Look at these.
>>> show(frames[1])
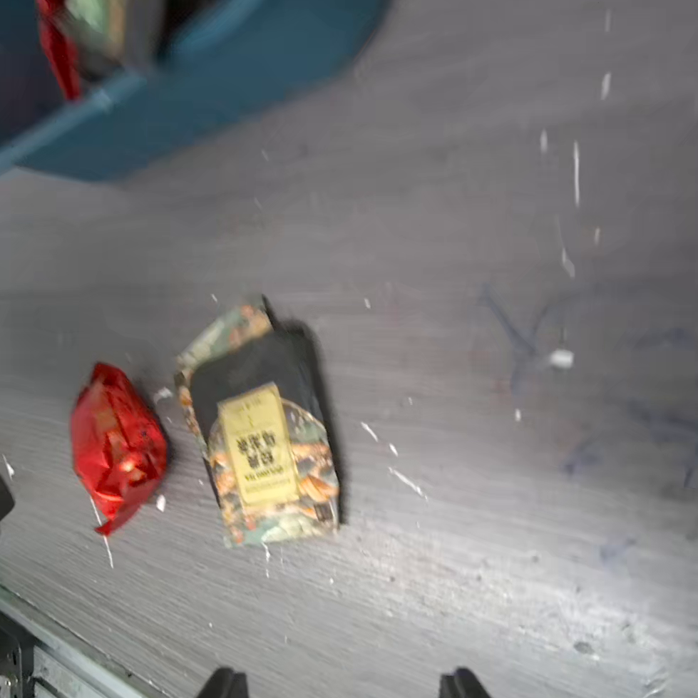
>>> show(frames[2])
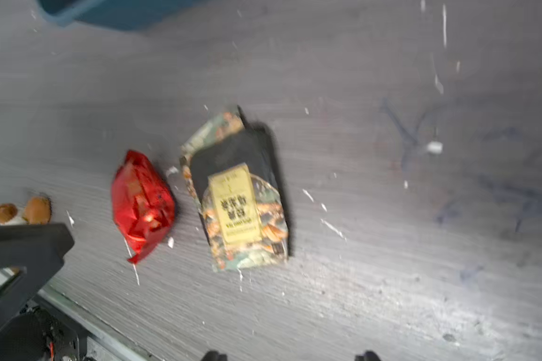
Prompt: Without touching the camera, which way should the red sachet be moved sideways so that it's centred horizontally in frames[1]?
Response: Right

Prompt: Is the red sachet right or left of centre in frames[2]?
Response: Left

